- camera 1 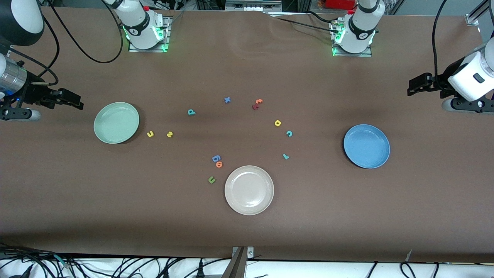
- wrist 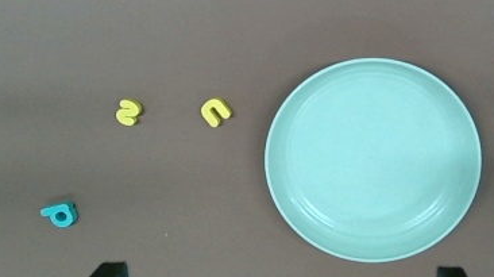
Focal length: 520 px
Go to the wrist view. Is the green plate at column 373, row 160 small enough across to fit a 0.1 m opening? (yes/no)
No.

